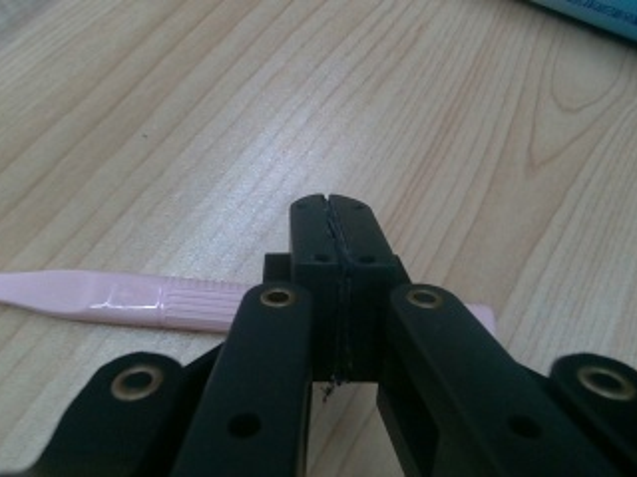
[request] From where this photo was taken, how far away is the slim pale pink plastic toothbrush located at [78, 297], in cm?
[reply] 11.0 cm.
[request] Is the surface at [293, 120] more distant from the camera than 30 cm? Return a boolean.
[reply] False
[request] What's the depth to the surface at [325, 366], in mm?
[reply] 83 mm.
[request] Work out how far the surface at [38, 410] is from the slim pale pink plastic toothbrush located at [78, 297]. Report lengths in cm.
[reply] 2.8 cm.
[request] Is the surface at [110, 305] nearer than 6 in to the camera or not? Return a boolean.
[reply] True
